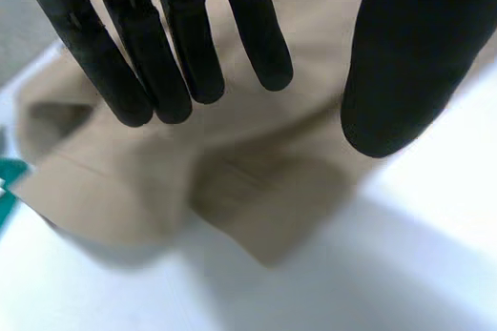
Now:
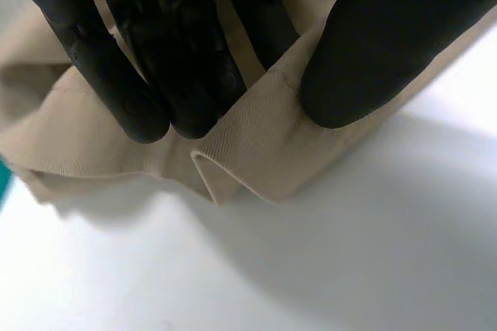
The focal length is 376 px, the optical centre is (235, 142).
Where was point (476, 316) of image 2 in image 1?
[334, 326]
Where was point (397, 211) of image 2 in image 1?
[303, 250]
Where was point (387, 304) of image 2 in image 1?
[283, 314]
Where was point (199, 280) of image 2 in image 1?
[161, 287]
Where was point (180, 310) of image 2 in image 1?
[144, 308]
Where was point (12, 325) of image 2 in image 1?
[12, 311]
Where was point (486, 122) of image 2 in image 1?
[372, 194]
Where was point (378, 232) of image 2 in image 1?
[287, 264]
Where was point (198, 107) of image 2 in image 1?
moved
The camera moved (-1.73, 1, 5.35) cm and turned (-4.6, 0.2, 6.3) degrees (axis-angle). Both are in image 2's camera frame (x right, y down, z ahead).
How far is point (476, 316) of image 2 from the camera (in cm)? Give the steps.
Match in image 1: (334, 326)
Lens distortion: small
Without the rotation = (334, 326) rotated by (4.6, -0.2, -6.3) degrees = (347, 279)
Parallax in x = 347 - 476 = -129 px
Pixels from centre = 347 - 235 = 112 px
Depth = (focal length * move right - pixels from centre * move ahead) / parallax = (376 * (-1.73) - 112 * 5.35) / (-129) = (-650.48 - 599.2) / (-129) = -1249.68 / (-129) = 9.7 cm
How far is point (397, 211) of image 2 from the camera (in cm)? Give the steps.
Match in image 1: (303, 250)
Lens distortion: small
Without the rotation = (303, 250) rotated by (4.6, -0.2, -6.3) degrees = (310, 210)
Parallax in x = 310 - 397 = -87 px
Pixels from centre = 310 - 235 = 75 px
Depth = (focal length * move right - pixels from centre * move ahead) / parallax = (376 * (-1.73) - 75 * 5.35) / (-87) = (-650.48 - 401.25) / (-87) = -1051.73 / (-87) = 12.1 cm
